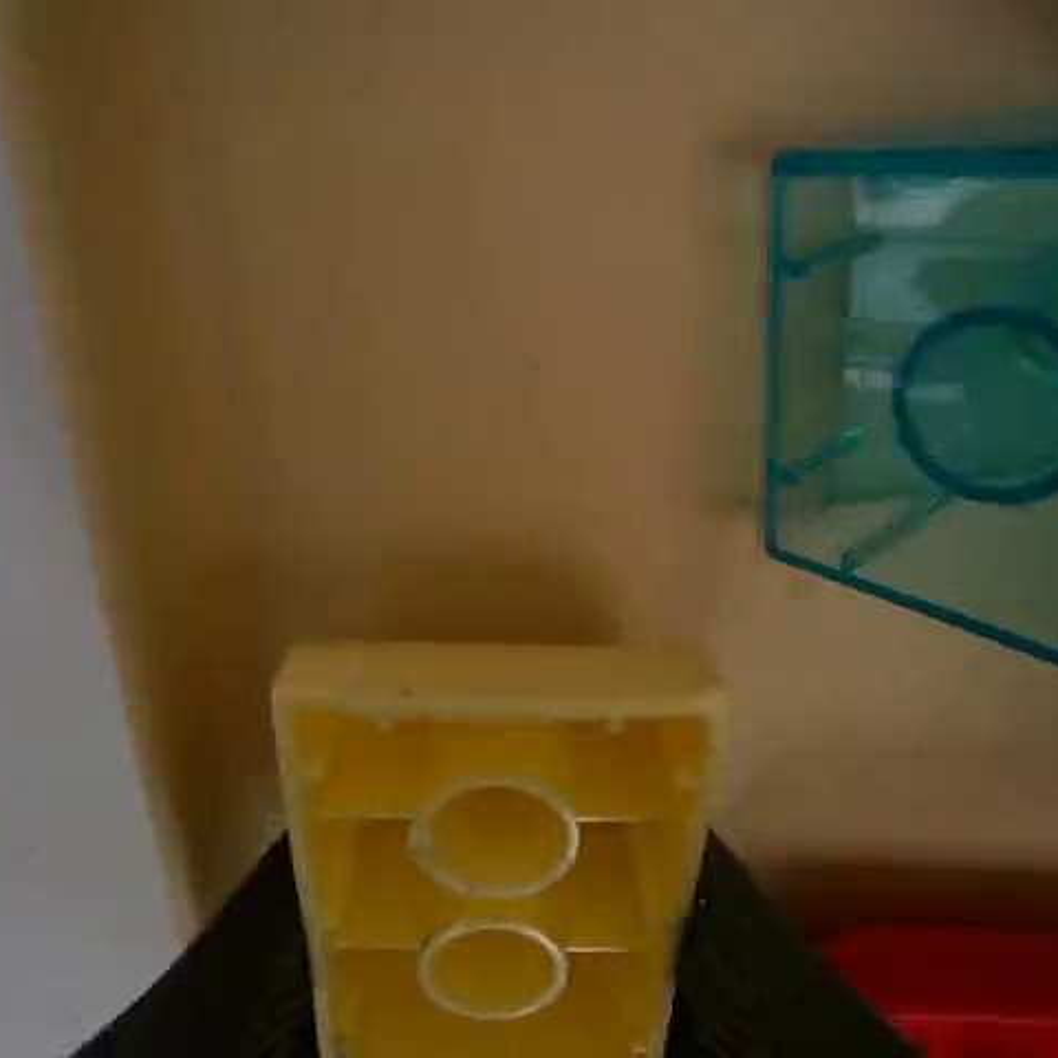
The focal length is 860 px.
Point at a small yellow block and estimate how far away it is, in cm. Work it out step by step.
Location: (501, 803)
Edge pixels: (294, 850), (702, 850)
Size in pixels = 702 - 294 = 408 px
Real size: about 3.3 cm
Depth = focal length * real size / size in pixels = 860 * 3.3 / 408 = 7.0 cm
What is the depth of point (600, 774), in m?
0.068
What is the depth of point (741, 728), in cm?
9.2
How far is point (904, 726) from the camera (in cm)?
9.1
